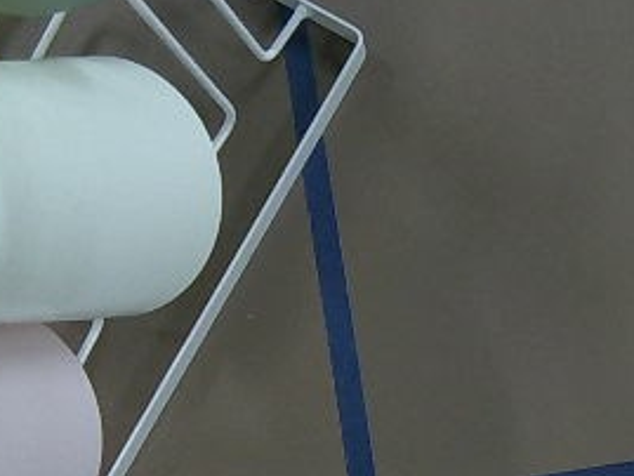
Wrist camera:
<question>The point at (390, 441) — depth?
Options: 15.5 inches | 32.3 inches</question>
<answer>15.5 inches</answer>
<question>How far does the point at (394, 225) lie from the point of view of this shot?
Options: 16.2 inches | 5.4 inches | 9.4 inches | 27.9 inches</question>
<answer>16.2 inches</answer>
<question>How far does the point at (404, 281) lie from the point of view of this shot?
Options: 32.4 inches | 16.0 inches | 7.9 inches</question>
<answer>16.0 inches</answer>
